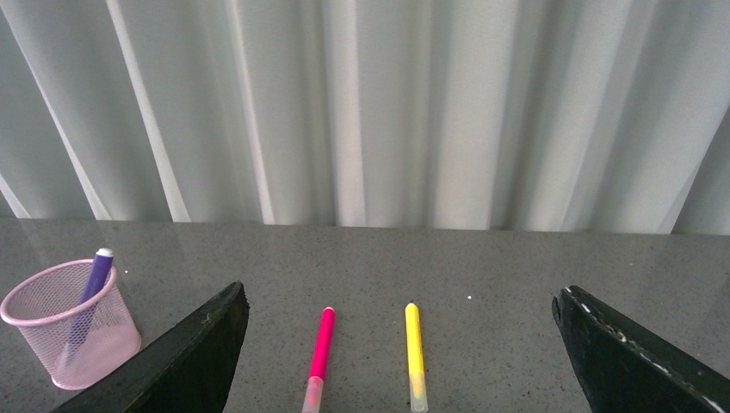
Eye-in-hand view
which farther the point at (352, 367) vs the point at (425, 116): The point at (425, 116).
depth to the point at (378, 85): 52.7 cm.
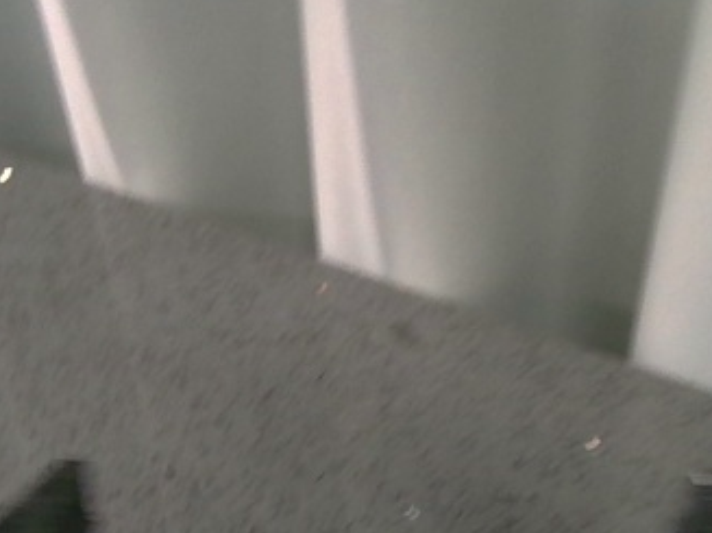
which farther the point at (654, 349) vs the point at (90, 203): The point at (90, 203).
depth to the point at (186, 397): 38.2 cm.
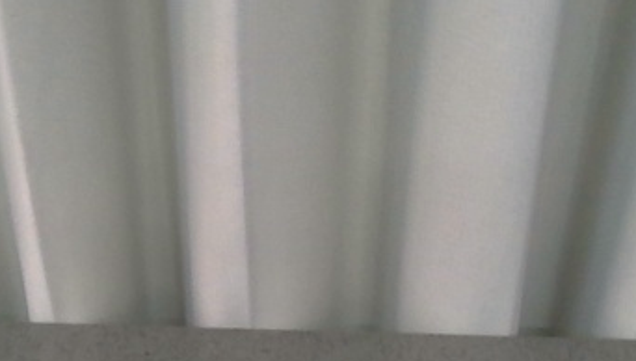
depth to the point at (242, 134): 56.3 cm.
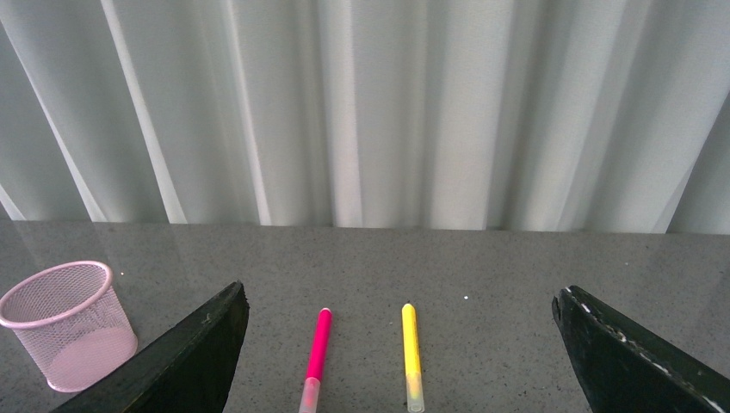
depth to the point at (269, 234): 64.0 cm.
